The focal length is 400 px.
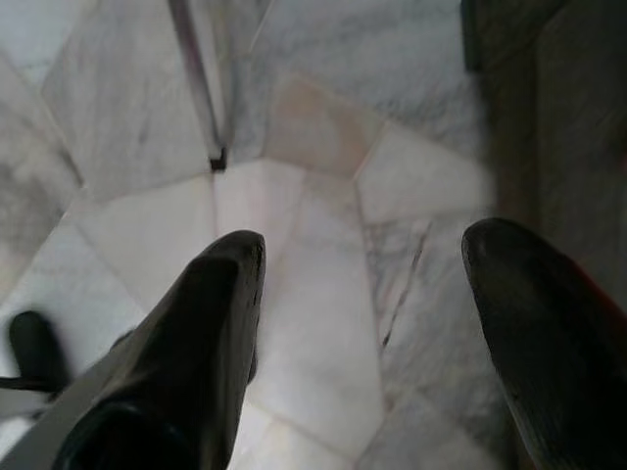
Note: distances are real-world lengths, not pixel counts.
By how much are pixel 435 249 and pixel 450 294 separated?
84 mm

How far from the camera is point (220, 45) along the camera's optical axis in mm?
650

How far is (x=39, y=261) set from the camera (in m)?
0.644

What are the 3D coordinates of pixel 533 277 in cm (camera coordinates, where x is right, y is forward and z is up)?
(4.1, 7.3, -0.8)

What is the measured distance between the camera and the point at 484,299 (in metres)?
0.090

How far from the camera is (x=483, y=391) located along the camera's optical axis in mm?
708

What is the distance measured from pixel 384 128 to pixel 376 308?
12.17 inches

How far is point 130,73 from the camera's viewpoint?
641 mm

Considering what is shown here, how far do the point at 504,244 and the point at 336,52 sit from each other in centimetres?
65.7

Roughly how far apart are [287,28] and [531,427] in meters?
0.702

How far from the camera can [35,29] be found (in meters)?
0.630

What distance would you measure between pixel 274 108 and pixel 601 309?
646mm

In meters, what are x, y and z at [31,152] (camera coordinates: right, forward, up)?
(-0.455, 0.637, 0.131)

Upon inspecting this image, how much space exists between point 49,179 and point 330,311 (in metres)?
0.509

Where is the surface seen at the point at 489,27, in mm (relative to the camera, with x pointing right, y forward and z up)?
(247, 558, 291)

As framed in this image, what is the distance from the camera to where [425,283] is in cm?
69.2

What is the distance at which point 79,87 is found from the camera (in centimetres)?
63.7

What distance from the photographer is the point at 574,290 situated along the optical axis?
68mm
